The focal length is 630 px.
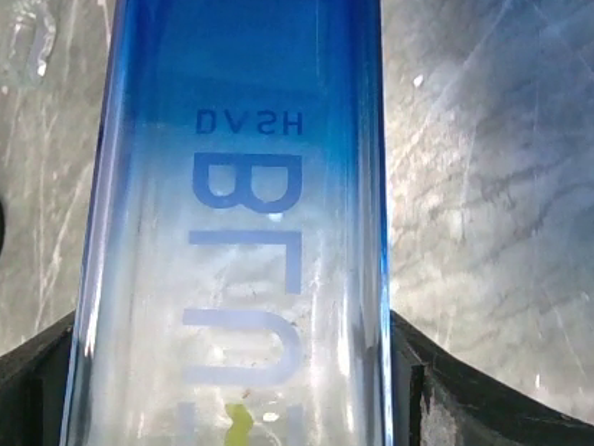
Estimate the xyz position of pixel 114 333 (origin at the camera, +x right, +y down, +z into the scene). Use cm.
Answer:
(-3.4, 2.0, 11.3)

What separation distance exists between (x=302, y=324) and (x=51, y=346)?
4.7 centimetres

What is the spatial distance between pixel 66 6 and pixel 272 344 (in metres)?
0.419

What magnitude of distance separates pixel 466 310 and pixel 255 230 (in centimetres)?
12.3

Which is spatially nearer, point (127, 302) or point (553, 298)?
point (127, 302)

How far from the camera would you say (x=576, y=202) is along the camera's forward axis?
19.7cm

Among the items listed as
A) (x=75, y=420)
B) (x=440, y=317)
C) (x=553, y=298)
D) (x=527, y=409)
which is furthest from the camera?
(x=440, y=317)

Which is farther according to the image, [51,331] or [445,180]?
[445,180]

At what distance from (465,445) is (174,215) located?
0.226 ft

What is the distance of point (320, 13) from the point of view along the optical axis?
141 millimetres

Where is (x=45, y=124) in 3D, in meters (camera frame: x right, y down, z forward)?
(-0.196, -0.076, 0.477)

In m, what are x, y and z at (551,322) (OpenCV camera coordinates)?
(0.080, 0.032, 0.200)

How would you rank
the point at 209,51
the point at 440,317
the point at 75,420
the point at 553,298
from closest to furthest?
the point at 75,420 → the point at 209,51 → the point at 553,298 → the point at 440,317

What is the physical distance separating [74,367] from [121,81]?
0.060 metres

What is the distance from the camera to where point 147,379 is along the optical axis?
0.111 metres

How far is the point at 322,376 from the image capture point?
0.113 metres

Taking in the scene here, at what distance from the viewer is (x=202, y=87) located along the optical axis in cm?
13.2

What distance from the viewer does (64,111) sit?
452 mm

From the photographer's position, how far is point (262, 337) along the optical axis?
0.115m

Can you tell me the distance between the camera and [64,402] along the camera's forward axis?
0.358 ft

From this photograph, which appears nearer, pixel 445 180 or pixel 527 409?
pixel 527 409

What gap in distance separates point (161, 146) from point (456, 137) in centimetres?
13.1

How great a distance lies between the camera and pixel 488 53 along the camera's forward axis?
21.9cm
